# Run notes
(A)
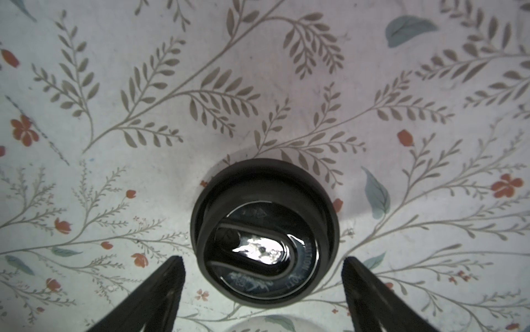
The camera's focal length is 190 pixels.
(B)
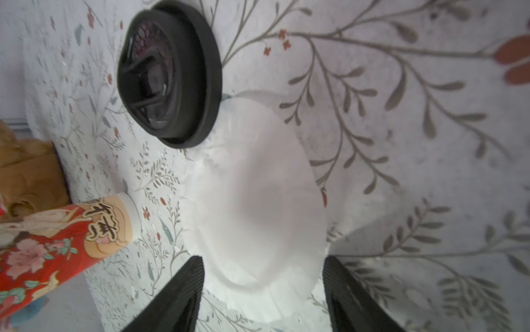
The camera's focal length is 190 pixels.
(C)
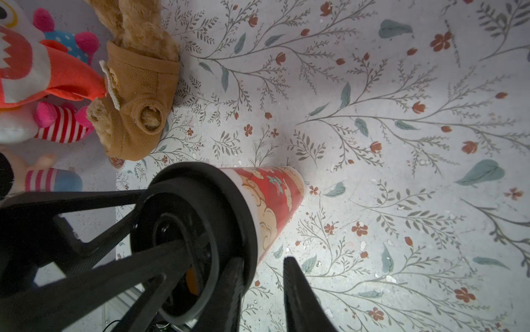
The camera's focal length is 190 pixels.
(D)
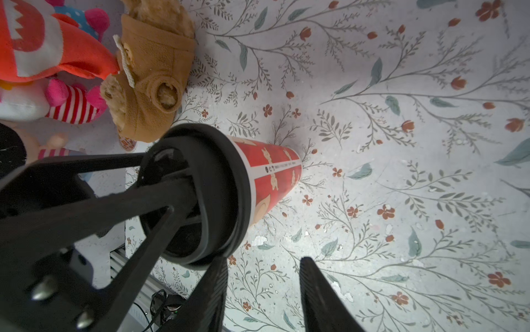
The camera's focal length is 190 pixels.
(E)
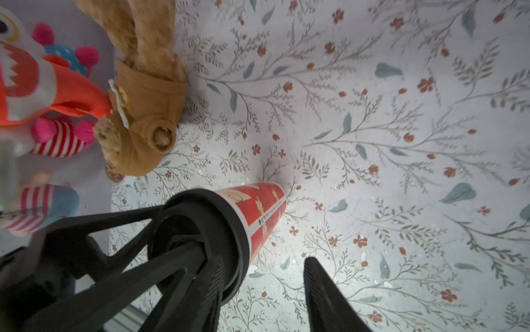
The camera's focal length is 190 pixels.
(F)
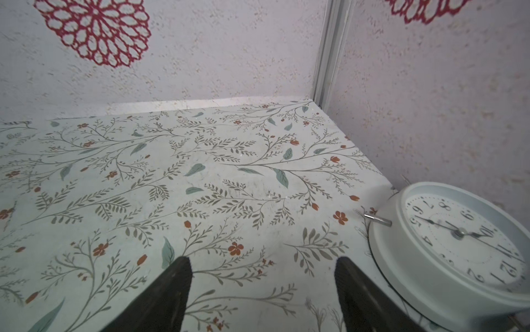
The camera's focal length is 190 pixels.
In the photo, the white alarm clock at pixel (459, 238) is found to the right of the gripper.
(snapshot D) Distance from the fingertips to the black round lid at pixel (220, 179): 5.0 cm.
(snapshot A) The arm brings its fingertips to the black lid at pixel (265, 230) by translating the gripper 0.1 cm right, 1.2 cm up and 1.2 cm forward.
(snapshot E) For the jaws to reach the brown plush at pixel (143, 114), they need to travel 19.9 cm left, 1.7 cm up and 24.2 cm forward.
